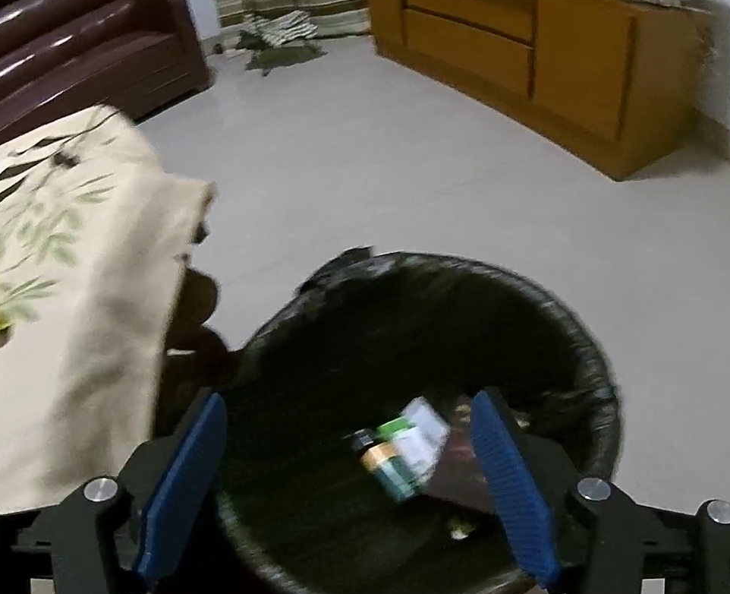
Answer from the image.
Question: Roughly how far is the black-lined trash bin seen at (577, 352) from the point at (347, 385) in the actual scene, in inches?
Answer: Around 6.9 inches.

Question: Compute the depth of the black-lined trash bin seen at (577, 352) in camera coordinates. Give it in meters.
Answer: Looks like 0.258 meters.

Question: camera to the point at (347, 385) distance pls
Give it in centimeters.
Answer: 35.6 centimeters from the camera.

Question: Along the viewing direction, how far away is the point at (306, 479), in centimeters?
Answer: Depth: 30.4 centimeters.

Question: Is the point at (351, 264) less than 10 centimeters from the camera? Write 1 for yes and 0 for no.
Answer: 0

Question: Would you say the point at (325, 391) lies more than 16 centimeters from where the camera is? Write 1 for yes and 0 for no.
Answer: 1

